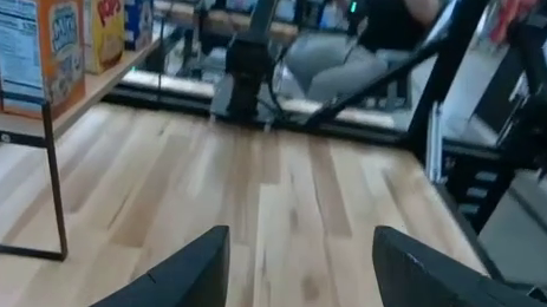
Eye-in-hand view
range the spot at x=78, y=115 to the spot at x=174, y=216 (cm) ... 17.3
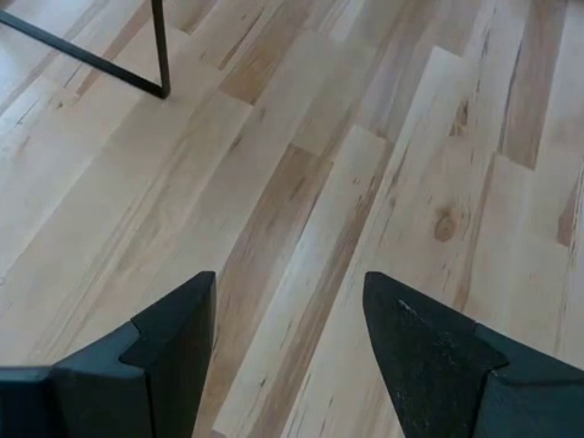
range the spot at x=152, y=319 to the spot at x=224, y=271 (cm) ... 22.6
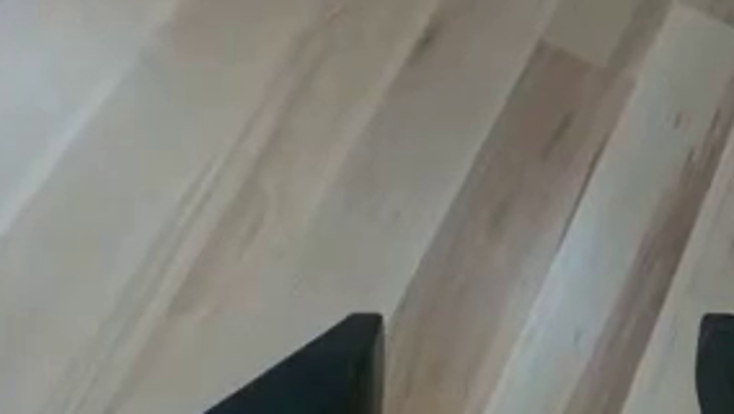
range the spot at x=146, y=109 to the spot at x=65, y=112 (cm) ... 2.9
